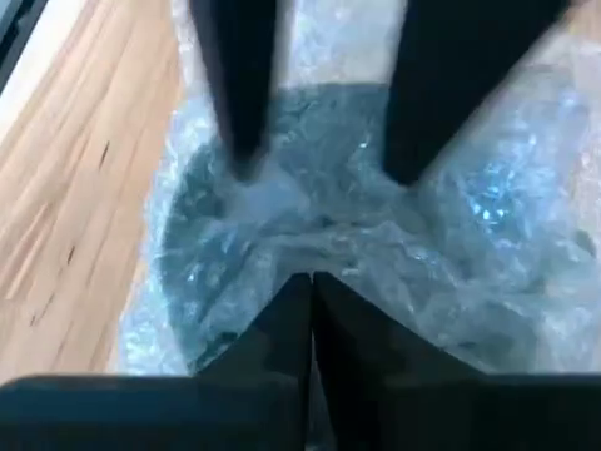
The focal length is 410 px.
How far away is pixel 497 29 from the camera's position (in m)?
0.07

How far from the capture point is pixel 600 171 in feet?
0.73

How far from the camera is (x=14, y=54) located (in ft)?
0.72

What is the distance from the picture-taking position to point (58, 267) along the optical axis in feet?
0.59

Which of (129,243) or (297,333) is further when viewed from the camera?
(129,243)

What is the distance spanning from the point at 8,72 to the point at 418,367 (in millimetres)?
259

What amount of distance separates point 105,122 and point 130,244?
72 millimetres

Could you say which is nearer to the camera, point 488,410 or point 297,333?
point 488,410

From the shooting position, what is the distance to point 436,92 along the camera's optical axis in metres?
0.07

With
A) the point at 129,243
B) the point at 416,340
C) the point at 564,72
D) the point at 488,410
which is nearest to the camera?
the point at 488,410

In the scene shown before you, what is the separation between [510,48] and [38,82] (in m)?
0.24

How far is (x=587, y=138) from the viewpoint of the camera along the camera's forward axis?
0.23 meters

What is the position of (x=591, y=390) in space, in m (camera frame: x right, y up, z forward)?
(0.025, -0.014, 0.036)

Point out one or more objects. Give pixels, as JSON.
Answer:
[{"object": "bubble wrap", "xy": [378, 238]}]

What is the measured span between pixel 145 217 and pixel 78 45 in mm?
117

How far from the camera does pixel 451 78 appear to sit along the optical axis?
7.1 cm

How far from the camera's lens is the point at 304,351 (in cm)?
6.7

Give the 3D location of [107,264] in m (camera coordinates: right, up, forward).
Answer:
(-0.090, -0.018, 0.184)
